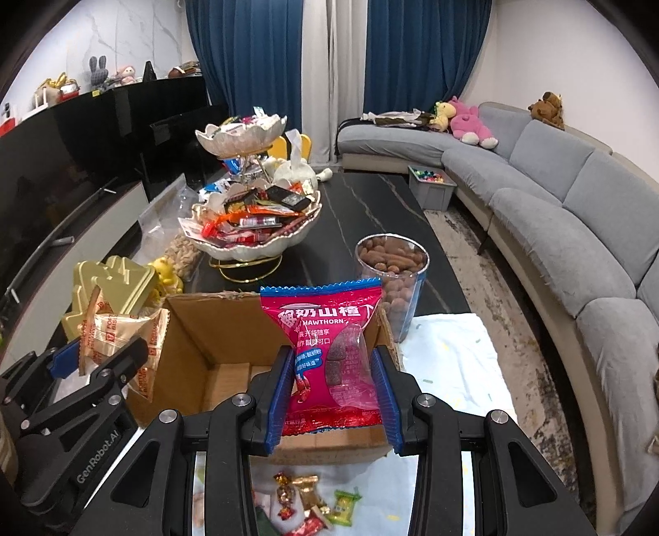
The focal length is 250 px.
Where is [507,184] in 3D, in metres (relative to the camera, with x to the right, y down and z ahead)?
(0.856, -0.485, 0.964)

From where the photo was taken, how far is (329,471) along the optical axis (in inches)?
9.39

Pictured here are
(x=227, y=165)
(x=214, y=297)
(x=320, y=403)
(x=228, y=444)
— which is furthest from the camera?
(x=227, y=165)

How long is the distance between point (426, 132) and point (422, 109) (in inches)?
23.53

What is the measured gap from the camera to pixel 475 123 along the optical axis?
1.574 metres

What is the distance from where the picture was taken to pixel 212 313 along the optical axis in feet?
0.840

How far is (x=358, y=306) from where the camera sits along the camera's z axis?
0.372 ft

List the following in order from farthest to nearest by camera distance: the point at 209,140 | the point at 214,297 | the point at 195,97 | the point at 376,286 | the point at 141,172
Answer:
the point at 195,97 > the point at 141,172 > the point at 209,140 > the point at 214,297 > the point at 376,286

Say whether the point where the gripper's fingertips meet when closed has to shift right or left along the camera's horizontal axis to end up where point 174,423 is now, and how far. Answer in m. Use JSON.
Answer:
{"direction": "left", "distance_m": 0.051}

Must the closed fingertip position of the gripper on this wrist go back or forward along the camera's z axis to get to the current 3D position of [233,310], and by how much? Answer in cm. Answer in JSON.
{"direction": "forward", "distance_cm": 12.5}

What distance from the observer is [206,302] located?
0.799 feet

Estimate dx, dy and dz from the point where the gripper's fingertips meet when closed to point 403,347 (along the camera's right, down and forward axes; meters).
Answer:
(0.104, 0.060, 0.237)

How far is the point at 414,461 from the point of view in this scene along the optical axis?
0.796 ft

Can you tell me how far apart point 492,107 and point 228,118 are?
2559 millimetres

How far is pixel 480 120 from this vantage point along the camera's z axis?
1631 millimetres

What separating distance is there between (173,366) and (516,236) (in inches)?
43.91

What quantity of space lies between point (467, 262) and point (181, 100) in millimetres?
2561

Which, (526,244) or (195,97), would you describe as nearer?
(526,244)

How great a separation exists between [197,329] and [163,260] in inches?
8.97

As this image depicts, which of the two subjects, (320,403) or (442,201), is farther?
(442,201)

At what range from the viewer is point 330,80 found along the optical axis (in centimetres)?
175.3

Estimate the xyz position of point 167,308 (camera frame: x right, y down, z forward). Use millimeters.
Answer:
(-183, 27, 236)

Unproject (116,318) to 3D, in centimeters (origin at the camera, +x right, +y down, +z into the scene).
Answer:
(-14.1, 2.3, 11.9)

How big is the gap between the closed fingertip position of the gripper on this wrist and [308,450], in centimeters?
7.7

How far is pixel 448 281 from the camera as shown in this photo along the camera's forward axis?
0.481 metres

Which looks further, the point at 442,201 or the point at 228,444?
the point at 442,201

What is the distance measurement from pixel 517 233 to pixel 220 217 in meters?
1.015
